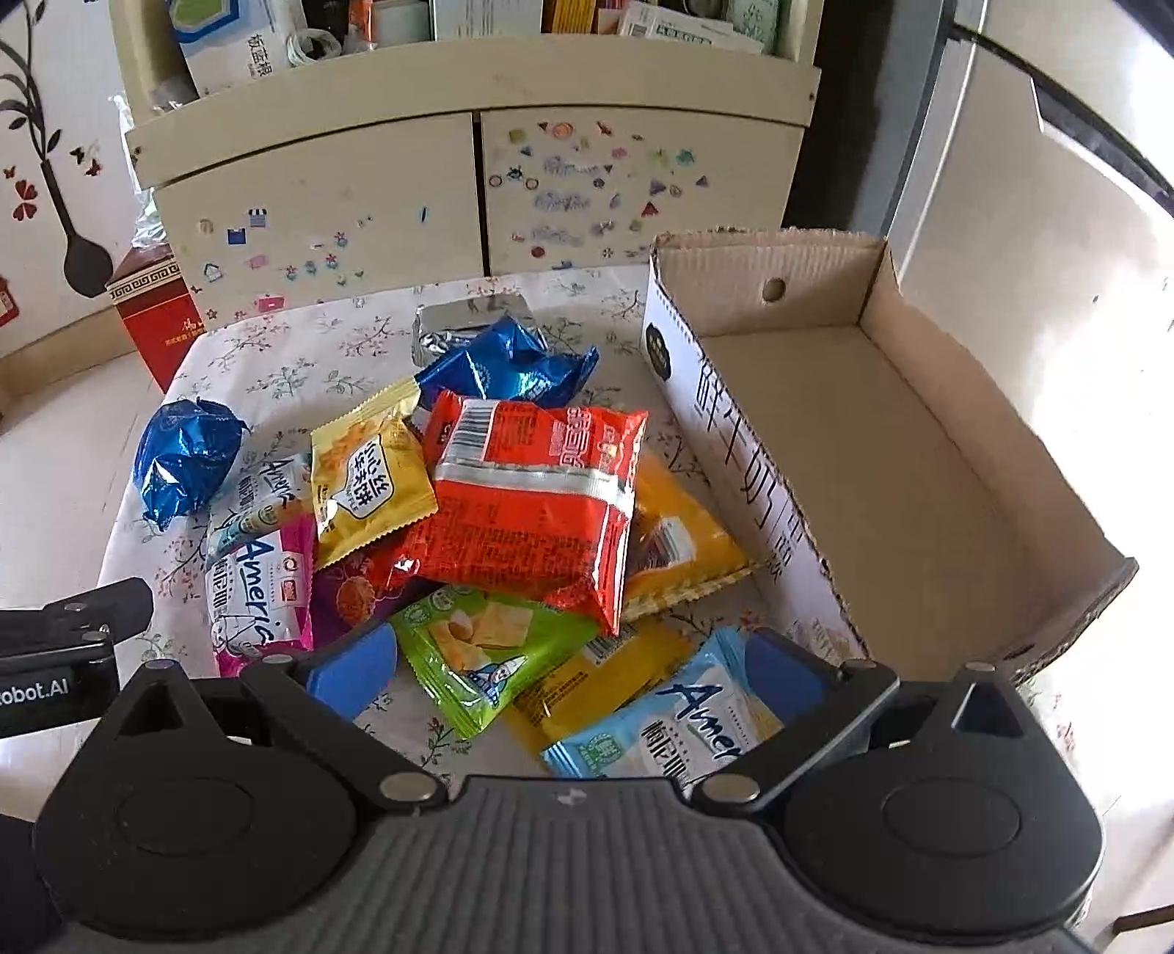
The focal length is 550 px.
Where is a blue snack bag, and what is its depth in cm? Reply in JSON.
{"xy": [507, 362], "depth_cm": 28.0}
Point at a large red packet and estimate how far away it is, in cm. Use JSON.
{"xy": [536, 492], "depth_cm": 20.5}
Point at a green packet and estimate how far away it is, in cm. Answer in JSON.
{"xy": [475, 647], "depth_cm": 20.6}
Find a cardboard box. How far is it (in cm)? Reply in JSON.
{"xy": [919, 534], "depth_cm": 26.2}
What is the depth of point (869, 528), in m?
0.265
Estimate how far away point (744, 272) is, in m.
0.315
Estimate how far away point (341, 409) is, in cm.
32.7
